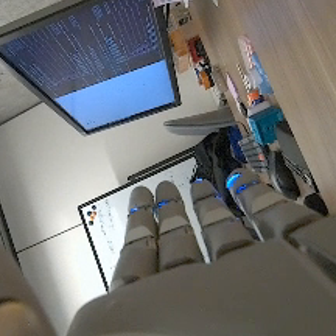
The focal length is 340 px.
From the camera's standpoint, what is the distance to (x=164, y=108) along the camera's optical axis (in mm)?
1231

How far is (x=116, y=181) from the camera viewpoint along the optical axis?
2.309m

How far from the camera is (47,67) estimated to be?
80.8cm

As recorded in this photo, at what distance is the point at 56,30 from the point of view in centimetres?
69.8

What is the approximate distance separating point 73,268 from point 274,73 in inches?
81.88

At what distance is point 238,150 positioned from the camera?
152.8 centimetres

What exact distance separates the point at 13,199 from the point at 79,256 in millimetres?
641

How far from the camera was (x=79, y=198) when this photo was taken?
2324mm

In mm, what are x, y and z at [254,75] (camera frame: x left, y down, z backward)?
(-152, -157, -684)

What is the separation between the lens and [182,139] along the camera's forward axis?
2.271 m

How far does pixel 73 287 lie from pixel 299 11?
2.234m

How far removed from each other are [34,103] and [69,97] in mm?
1611

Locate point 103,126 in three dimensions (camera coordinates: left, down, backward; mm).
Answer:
(244, -138, -1246)

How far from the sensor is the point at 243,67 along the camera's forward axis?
2.898 feet

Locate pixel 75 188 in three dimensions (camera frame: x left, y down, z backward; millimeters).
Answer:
(659, 136, -2335)

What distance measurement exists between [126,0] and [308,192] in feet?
1.681

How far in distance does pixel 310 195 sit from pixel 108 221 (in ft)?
4.964

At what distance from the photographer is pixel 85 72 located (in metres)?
0.876
